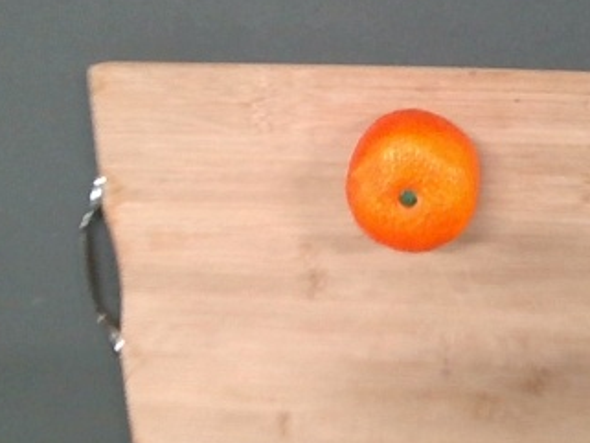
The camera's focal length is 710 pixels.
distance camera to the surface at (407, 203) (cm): 33.2
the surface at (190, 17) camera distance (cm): 39.3
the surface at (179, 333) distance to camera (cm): 43.4
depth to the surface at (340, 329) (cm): 41.5
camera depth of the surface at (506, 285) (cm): 38.8
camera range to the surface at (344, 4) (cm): 37.7
